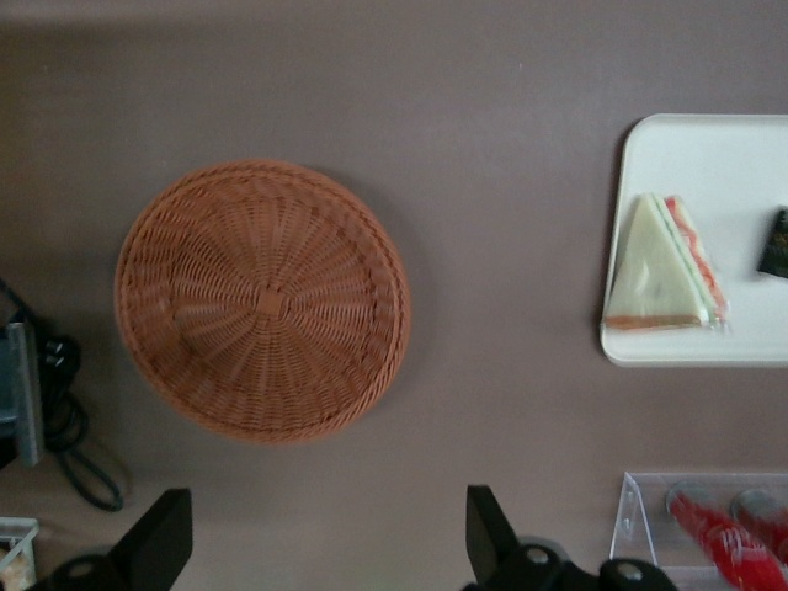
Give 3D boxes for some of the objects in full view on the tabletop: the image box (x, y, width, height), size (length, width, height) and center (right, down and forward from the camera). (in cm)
- round wicker basket: [116, 160, 295, 283]; [28.2, 28.0, 5.7]; [-12.9, 1.0, 49.9] cm

